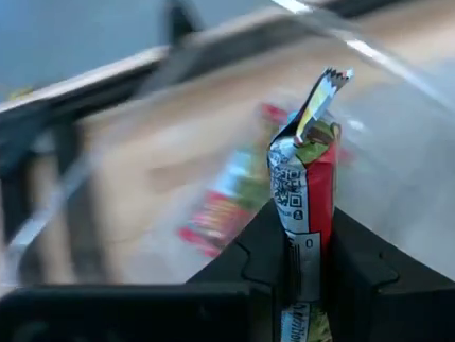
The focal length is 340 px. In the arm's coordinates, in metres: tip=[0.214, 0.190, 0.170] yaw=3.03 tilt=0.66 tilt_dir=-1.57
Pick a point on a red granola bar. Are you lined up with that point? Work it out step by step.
Red granola bar: at (304, 193)
Where the gripper would land, going straight down: (304, 217)
Offset right in the image ≈ 0.000 m
Offset up in the image ≈ 0.000 m
Image right, in the arm's axes = (cos(yaw), sin(yaw)) = (cos(3.03), sin(3.03)) = (-0.994, 0.111)
Image up, in the arm's axes = (-sin(yaw), cos(yaw)) = (-0.111, -0.994)
Move = offset right × image right + offset up × image up = 0.000 × (-0.994, 0.111) + 0.000 × (-0.111, -0.994) = (0.000, 0.000) m
Target = tip + move = (0.214, 0.190) + (0.000, 0.000) = (0.214, 0.190) m
Length of the move = √(0.000² + 0.000²) = 0.000 m
Lined up (within 0.02 m)? 0.000 < 0.02, so yes
